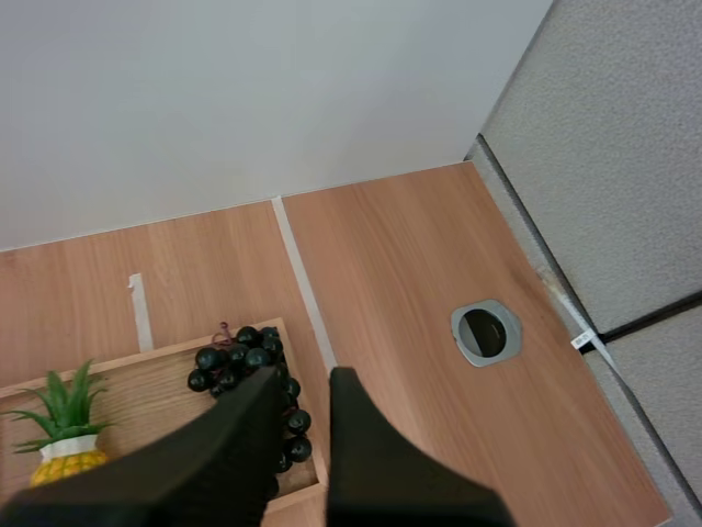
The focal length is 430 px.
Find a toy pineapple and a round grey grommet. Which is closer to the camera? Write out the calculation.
Toy pineapple: at (69, 450), depth ≈ 31.3 cm
Round grey grommet: at (486, 329), depth ≈ 47.7 cm
Depths: 31.3 < 47.7
Closer to the camera: toy pineapple
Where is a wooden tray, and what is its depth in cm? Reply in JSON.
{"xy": [147, 401], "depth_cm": 38.2}
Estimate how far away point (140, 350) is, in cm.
40.9
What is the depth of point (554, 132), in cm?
42.6
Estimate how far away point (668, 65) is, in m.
0.311
